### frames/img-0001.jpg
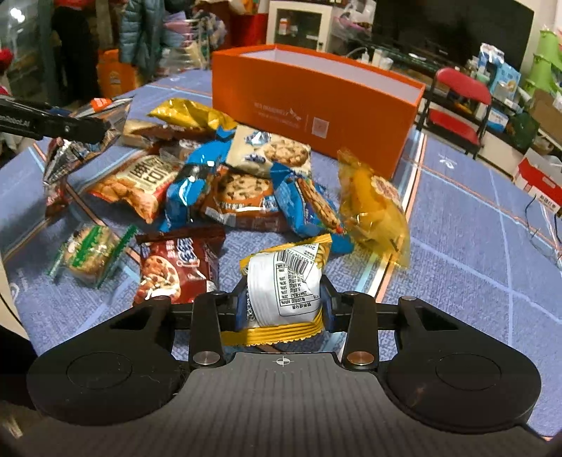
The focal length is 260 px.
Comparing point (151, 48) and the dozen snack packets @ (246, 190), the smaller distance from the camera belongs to the dozen snack packets @ (246, 190).
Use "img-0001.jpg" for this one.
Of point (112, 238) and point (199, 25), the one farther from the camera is point (199, 25).
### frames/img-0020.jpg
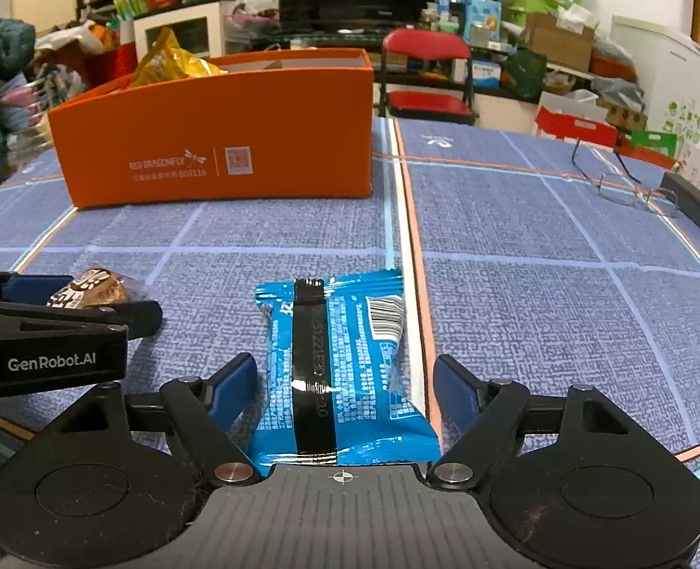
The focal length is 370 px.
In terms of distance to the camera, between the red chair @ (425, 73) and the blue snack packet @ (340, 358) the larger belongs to the red chair.
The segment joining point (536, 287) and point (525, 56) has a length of 136.7 cm.
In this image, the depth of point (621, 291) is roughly 21.1 cm.
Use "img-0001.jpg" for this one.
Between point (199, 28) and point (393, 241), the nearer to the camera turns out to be point (393, 241).
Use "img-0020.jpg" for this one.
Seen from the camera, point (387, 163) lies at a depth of 34.8 cm.
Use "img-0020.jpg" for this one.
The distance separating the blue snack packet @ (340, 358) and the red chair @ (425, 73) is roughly 150.5 cm.
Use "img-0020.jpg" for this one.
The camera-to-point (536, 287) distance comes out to 21.4 cm.
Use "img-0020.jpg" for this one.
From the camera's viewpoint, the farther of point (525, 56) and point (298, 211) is point (525, 56).
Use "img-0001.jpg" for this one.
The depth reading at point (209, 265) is 17.0 cm.
